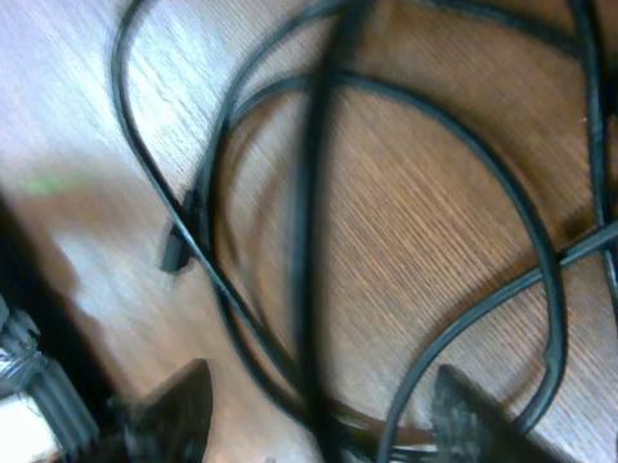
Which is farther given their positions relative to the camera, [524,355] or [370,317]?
[370,317]

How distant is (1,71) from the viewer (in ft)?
0.945

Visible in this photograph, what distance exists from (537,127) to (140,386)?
268 millimetres

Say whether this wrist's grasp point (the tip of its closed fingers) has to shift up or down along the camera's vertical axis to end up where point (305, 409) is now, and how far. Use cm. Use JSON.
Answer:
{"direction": "down", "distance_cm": 5.4}

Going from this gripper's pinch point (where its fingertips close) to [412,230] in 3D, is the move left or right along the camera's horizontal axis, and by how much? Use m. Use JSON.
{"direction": "right", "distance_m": 0.037}

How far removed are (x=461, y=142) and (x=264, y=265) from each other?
106mm

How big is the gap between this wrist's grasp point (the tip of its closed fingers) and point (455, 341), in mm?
87

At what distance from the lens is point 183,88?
20.9 cm

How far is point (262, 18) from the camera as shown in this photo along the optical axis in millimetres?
180

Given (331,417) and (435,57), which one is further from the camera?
(331,417)

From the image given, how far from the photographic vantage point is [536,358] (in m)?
0.148

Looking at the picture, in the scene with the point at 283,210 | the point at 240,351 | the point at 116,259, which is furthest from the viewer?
the point at 116,259

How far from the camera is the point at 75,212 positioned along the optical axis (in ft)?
0.902

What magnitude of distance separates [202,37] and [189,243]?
0.099 meters

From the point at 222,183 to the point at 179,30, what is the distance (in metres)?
0.077

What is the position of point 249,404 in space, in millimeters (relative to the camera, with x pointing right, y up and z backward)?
(-32, -94, -227)

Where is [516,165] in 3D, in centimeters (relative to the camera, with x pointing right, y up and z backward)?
(7.2, 2.3, -14.0)

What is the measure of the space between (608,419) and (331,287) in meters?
0.113

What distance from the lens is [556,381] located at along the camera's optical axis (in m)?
0.142

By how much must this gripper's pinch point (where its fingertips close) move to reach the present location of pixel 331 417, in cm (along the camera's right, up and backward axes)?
(0.7, -5.5, -10.5)

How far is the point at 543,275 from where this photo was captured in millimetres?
137

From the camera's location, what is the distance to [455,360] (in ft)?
0.538

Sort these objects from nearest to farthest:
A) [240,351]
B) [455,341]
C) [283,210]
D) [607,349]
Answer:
[607,349]
[455,341]
[283,210]
[240,351]

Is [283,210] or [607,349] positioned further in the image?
[283,210]

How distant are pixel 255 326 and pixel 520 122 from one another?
150 millimetres

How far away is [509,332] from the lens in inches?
5.96

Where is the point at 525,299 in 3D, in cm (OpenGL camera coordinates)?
(7.8, -2.4, -14.6)
